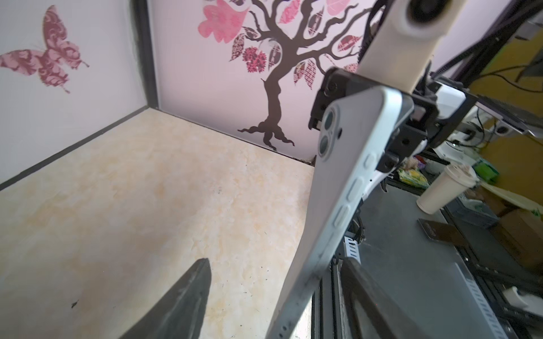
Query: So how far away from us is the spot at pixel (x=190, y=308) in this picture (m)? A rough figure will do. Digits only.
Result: 0.08
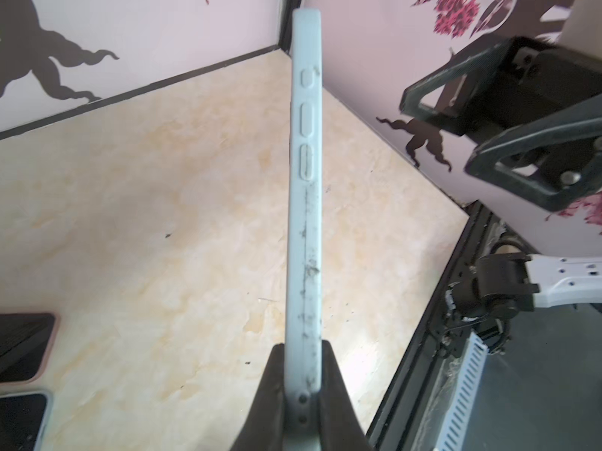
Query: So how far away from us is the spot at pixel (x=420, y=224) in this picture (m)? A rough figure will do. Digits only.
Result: 0.60
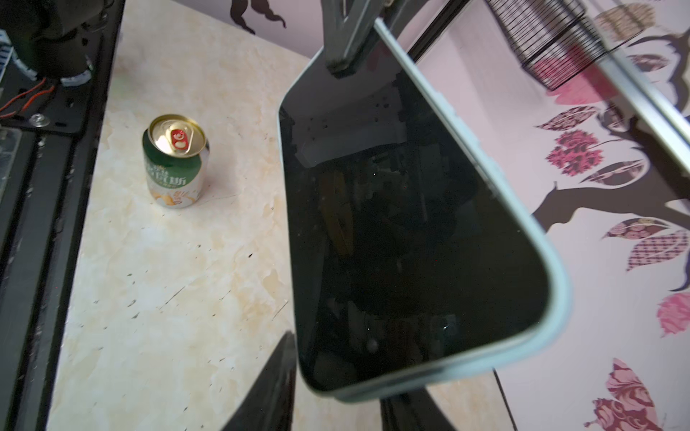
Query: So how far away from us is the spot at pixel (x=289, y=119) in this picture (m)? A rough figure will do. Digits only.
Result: 0.14
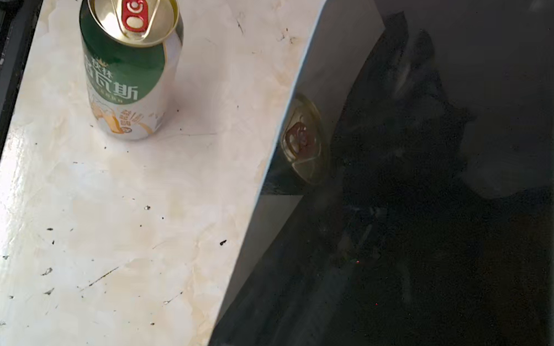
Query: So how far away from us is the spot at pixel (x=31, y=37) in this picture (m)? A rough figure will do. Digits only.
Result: 0.32
